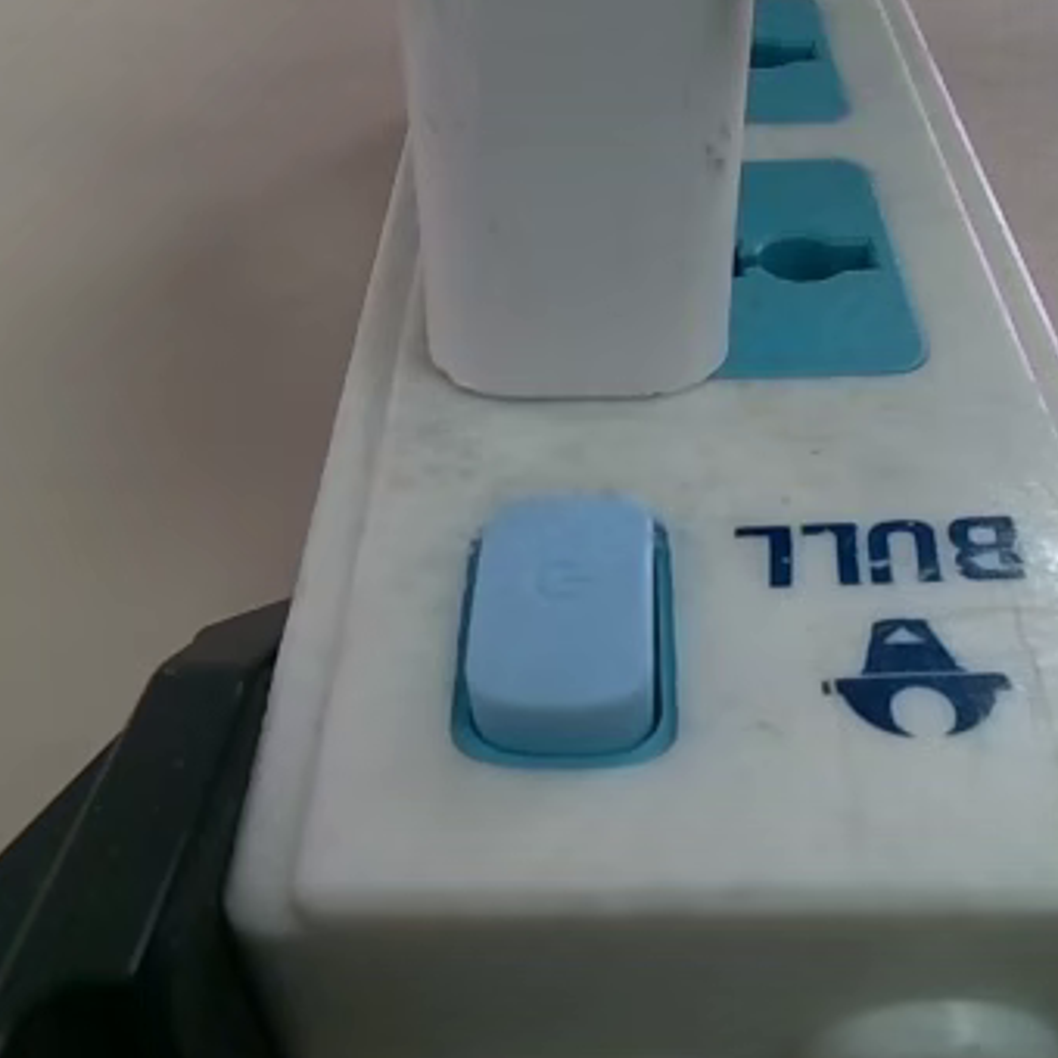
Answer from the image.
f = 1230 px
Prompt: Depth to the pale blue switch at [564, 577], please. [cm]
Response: 7.5 centimeters.

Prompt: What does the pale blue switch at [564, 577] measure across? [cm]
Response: 1.1 centimeters.

